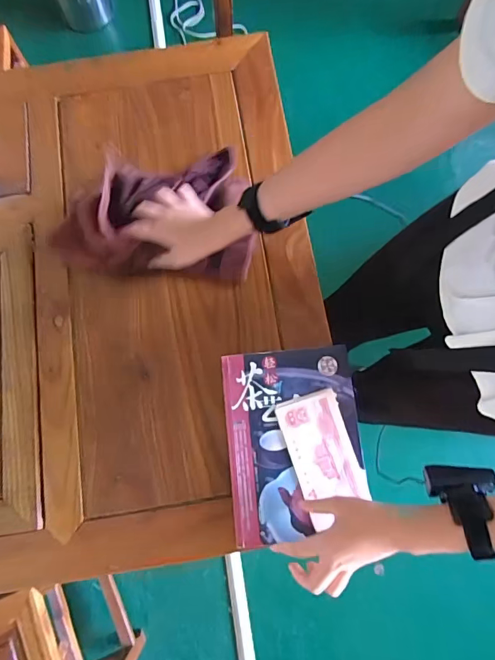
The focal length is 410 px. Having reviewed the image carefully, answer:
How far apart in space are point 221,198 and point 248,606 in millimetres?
1193

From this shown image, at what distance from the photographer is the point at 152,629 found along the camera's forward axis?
1.183 m

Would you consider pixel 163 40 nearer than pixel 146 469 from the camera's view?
No

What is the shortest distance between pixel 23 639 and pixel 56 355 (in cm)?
61.8

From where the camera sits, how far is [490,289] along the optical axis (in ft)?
1.325

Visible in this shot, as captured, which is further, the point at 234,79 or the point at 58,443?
the point at 234,79

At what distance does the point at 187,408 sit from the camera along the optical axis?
1.830 ft

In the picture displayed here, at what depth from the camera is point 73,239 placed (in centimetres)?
58.7

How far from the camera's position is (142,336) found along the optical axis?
576 millimetres

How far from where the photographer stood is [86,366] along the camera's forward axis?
0.577 meters

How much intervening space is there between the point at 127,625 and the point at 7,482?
86.1 centimetres

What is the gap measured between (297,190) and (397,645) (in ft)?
5.058

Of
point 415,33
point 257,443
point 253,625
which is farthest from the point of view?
point 415,33

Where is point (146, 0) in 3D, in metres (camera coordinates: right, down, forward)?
(-0.441, -1.445, 1.809)

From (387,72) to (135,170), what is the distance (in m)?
1.669

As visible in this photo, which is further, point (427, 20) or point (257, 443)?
point (427, 20)

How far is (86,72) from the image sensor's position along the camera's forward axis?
683 mm

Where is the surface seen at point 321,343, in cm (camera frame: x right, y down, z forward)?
(10.3, 1.8, 57.1)

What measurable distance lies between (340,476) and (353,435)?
0.057 metres

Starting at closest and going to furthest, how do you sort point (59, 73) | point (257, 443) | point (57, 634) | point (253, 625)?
point (257, 443) → point (59, 73) → point (57, 634) → point (253, 625)

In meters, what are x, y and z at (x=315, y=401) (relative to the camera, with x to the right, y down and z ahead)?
(0.090, 0.094, 0.543)

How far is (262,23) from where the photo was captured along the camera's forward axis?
2.040m

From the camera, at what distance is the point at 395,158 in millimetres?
376
